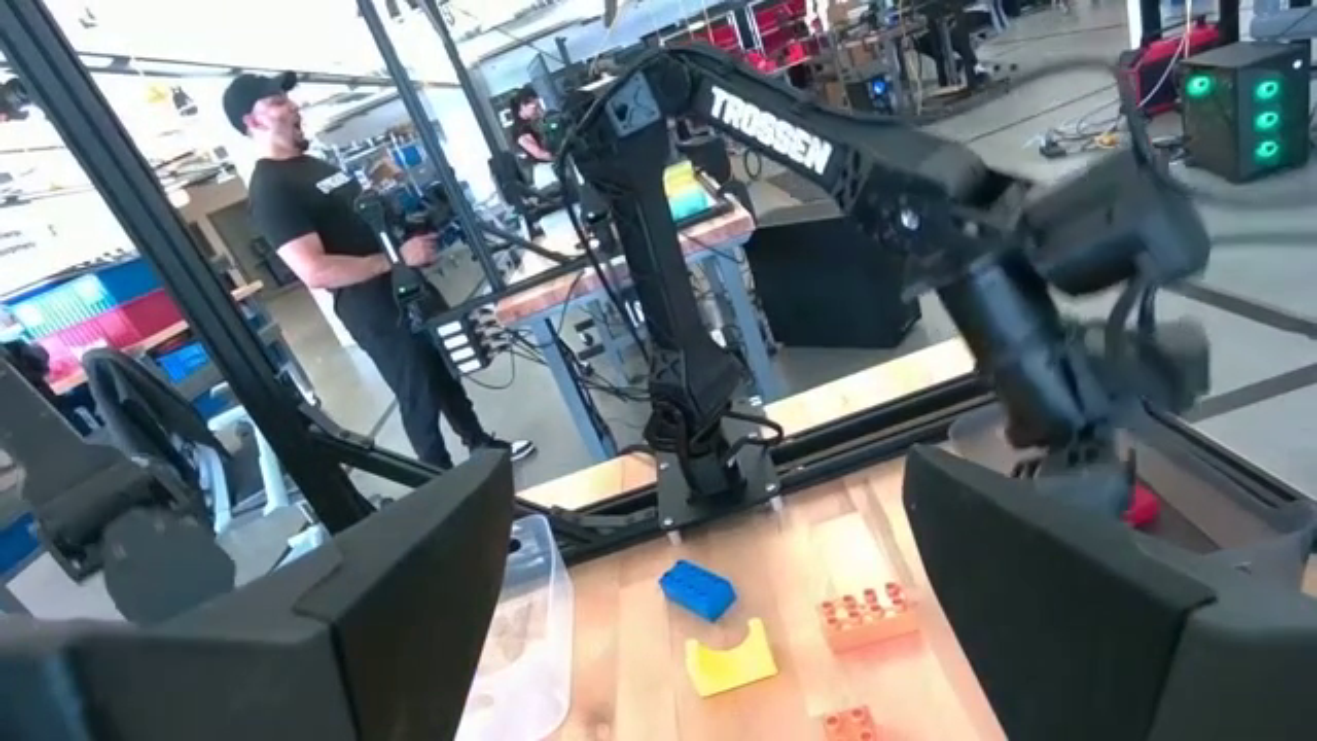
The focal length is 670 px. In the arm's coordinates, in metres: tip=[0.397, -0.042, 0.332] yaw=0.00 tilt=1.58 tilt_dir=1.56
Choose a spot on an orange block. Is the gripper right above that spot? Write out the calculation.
Orange block: at (861, 620)
Spot straight below the gripper: below the picture
Offset right in the picture ~ 0.030 m
Offset up in the picture ~ 0.289 m
Picture right, in the arm's axes = (cos(yaw), sin(yaw)) = (cos(0.00), sin(0.00)) = (1.000, 0.000)
Picture up, in the arm's axes = (-sin(yaw), cos(yaw)) = (0.000, 1.000)
Move = offset right * picture right + offset up * picture up = 0.030 * (1.000, 0.000) + 0.289 * (0.000, 1.000) = (0.030, 0.289) m
Goal = tip + move = (0.397, -0.042) + (0.030, 0.289) = (0.427, 0.247) m
Length of the move = sqrt(0.030**2 + 0.289**2) = 0.291 m
Lined up (within 0.02 m)? 0.291 >= 0.02, so no
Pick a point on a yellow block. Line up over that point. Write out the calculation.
Yellow block: at (725, 669)
Spot straight below the gripper: below the picture
Offset right in the picture ~ -0.077 m
Offset up in the picture ~ 0.296 m
Picture right, in the arm's axes = (cos(yaw), sin(yaw)) = (cos(0.00), sin(0.00)) = (1.000, 0.000)
Picture up, in the arm's axes = (-sin(yaw), cos(yaw)) = (0.000, 1.000)
Move = offset right * picture right + offset up * picture up = -0.077 * (1.000, 0.000) + 0.296 * (0.000, 1.000) = (-0.077, 0.296) m
Goal = tip + move = (0.397, -0.042) + (-0.077, 0.296) = (0.320, 0.254) m
Length of the move = sqrt((-0.077)**2 + 0.296**2) = 0.306 m
Lined up before the move (within 0.02 m)? 0.306 >= 0.02, so no
